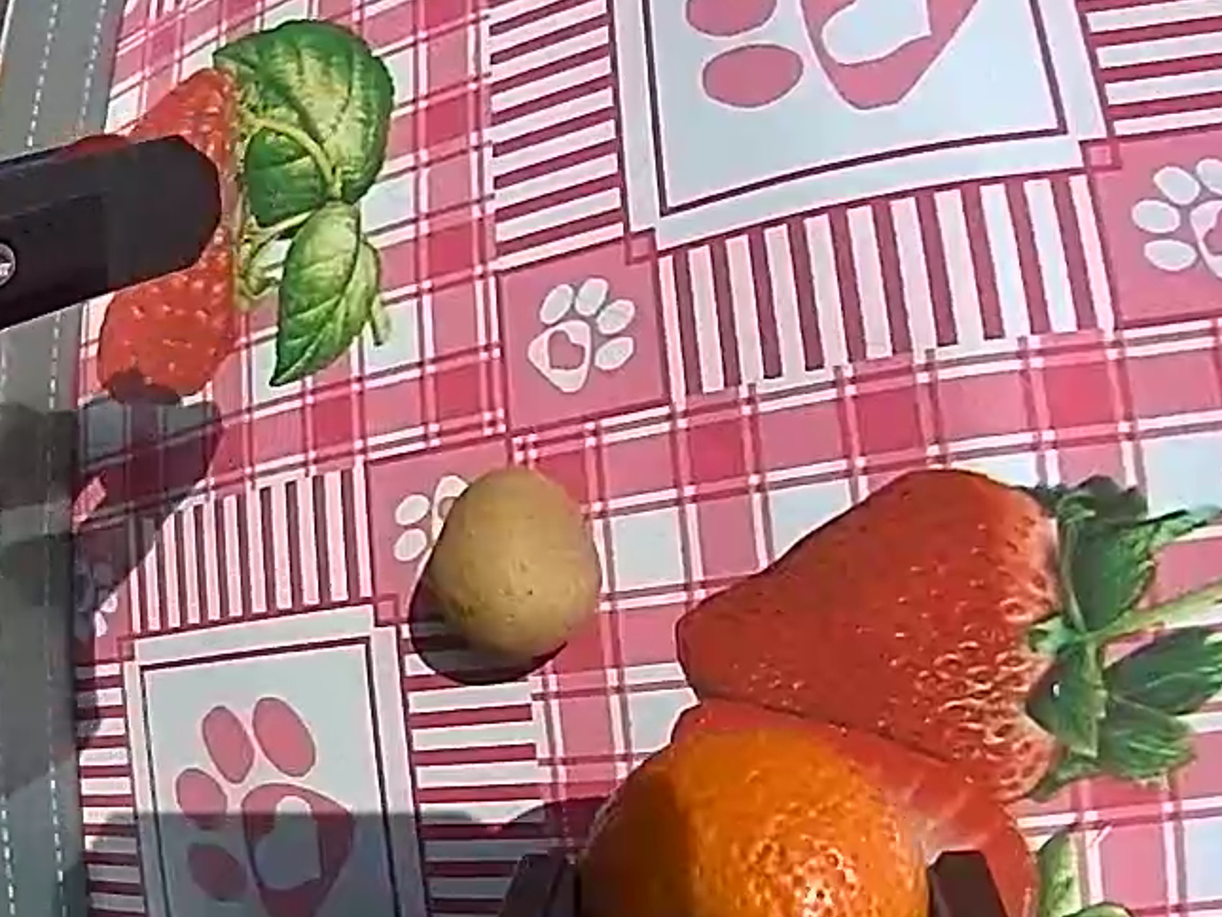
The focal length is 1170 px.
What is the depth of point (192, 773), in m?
0.21
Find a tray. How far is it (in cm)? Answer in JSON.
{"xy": [55, 99], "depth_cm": 21.5}
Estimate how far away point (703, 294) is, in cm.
17.8
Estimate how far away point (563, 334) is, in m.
0.19
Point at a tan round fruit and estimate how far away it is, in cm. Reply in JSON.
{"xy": [510, 563], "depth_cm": 16.5}
